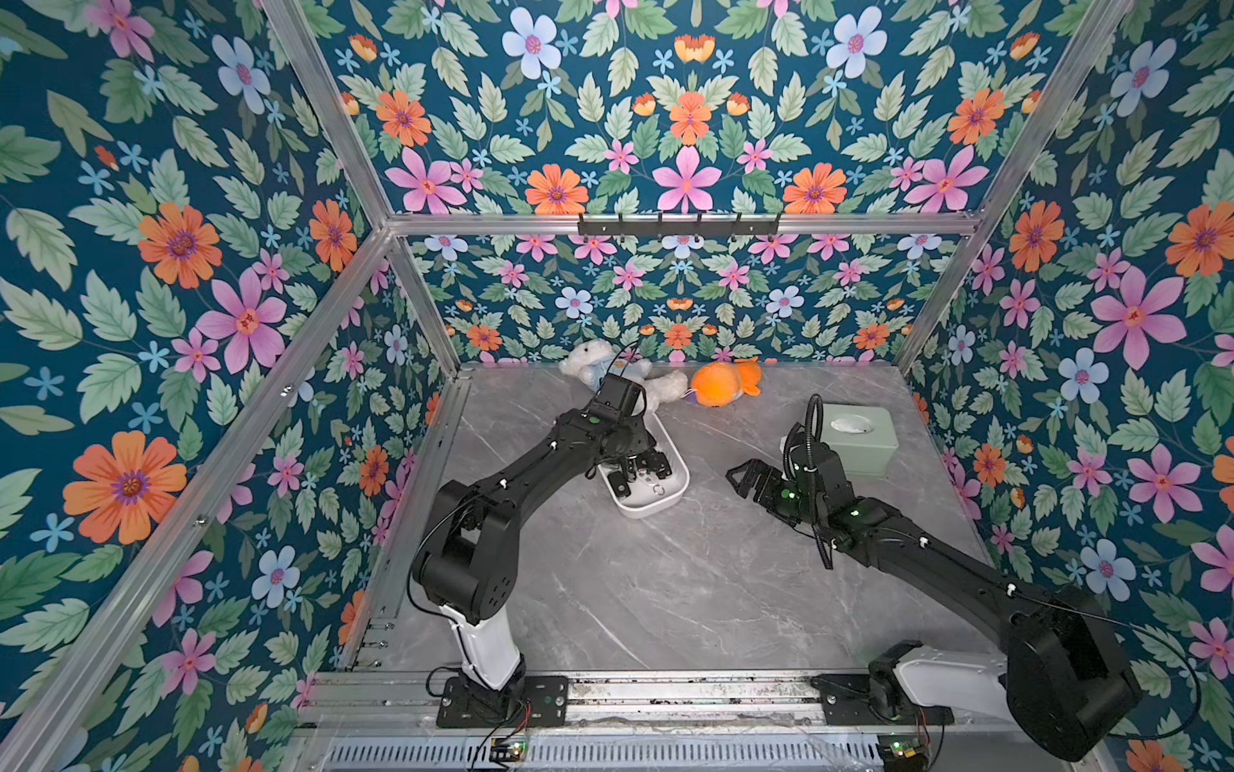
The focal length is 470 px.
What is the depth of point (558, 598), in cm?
86.1
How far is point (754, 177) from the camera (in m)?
0.890
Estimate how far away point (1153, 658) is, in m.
0.647
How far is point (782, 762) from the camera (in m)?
0.702
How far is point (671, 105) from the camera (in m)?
0.793
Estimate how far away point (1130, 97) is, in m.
0.672
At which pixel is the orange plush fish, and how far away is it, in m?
(716, 384), 1.091 m
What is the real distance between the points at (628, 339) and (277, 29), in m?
0.805
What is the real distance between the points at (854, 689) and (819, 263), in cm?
81.6
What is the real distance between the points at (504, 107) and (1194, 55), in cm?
96.0
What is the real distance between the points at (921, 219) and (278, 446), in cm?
122.0
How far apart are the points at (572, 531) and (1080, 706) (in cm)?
75.3
